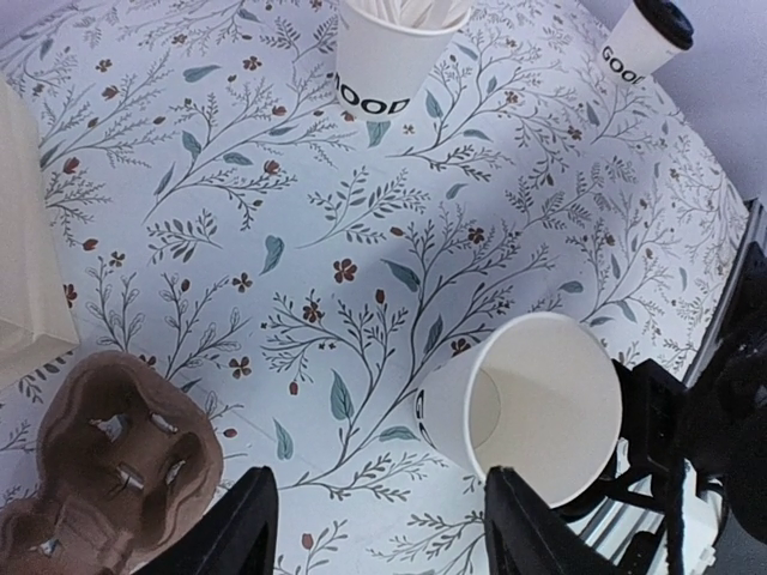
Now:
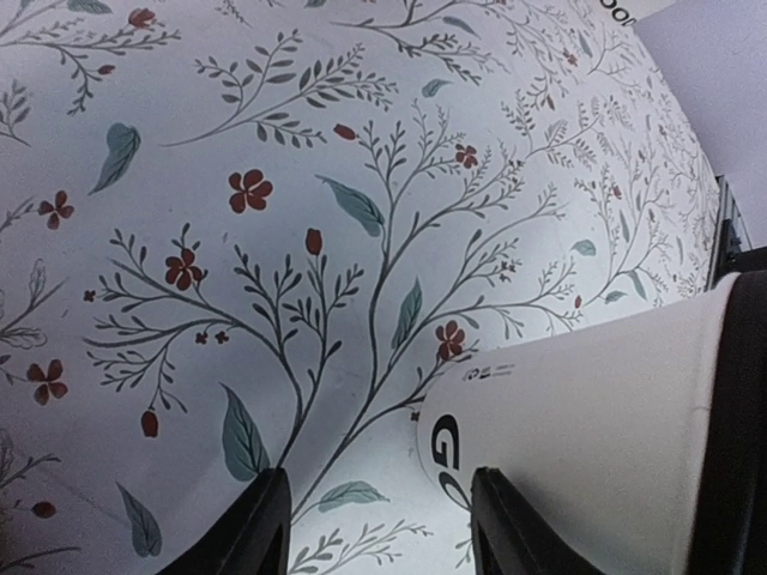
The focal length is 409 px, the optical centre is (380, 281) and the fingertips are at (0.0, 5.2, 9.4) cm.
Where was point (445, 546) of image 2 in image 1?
[455, 476]
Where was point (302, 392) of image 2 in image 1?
[373, 375]
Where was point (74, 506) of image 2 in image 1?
[248, 431]
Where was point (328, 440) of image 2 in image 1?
[386, 401]
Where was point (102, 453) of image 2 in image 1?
[267, 403]
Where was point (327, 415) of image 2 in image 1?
[386, 387]
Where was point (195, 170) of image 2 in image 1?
[315, 260]
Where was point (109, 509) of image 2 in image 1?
[267, 432]
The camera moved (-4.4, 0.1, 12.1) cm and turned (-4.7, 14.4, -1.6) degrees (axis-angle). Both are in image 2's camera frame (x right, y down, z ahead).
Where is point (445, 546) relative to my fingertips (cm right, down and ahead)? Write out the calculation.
In image 1: (455, 476)
Lens distortion: too large to triangulate
Estimated depth: about 14.4 cm
Right of the camera: about 2.7 cm
Down from the camera: about 11.0 cm
Offset = (right, down, depth) - fingertips = (2.7, 11.0, 14.4) - (0.0, 5.2, 9.4) = (2.7, 5.8, 5.0) cm
Between the fingers? no
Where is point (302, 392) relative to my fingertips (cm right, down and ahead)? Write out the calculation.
In image 1: (373, 375)
Lens distortion: small
Corrected for the turn = (373, 375) rotated by (4.7, -14.4, 1.6) degrees = (266, 341)
Disparity in y = 341 - 392 = -51 px
Pixels from centre = 341 - 281 = 60 px
Depth = (focal length * move down - pixels from centre * move ahead) / disparity = (409 * 0.1 - 60 * 12.1) / (-51) = (40.9 - 726) / (-51) = -685.1 / (-51) = 13.4 cm
Right of the camera: about -2.6 cm
Down from the camera: about 3.8 cm
Offset = (right, down, depth) - fingertips = (-2.6, 3.8, 13.4) - (0.0, 5.2, 9.4) = (-2.6, -1.4, 4.0) cm
Between the fingers? no
